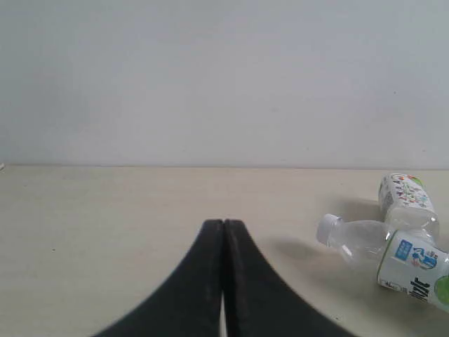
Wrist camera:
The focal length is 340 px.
Prompt: At which pixel can you see any bottles, and how far away, in cm?
Response: 382,248, 39 centimeters

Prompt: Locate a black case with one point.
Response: not visible

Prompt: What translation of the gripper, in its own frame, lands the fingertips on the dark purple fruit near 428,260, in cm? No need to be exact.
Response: not in the image

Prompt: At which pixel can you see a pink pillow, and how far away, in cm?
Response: not in view

